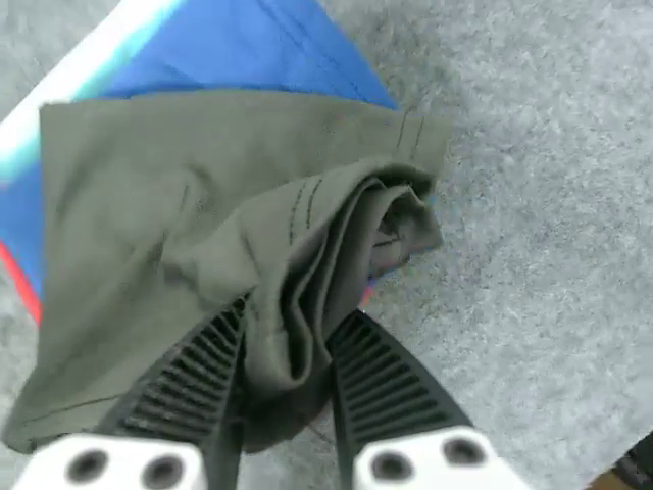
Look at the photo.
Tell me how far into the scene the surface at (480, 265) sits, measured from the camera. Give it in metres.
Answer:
Roughly 0.260 metres
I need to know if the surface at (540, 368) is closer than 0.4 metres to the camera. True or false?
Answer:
True
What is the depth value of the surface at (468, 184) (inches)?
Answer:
Roughly 10.2 inches
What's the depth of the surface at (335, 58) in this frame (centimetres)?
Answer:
Roughly 21.9 centimetres
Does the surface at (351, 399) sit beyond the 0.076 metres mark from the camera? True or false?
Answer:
True
